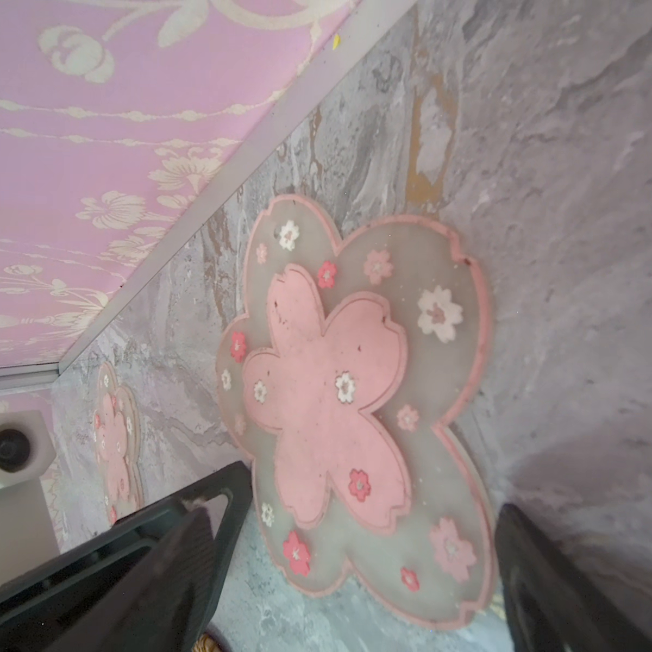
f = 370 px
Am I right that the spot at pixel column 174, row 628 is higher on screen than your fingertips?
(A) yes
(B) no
(B)
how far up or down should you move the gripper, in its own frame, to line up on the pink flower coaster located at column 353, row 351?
2.0 cm up
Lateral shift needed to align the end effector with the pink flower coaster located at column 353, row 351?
0.1 cm to the right
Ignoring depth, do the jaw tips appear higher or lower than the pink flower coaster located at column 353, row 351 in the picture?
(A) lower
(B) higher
(A)
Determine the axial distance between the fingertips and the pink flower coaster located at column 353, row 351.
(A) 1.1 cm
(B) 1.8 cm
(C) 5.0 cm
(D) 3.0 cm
(C)
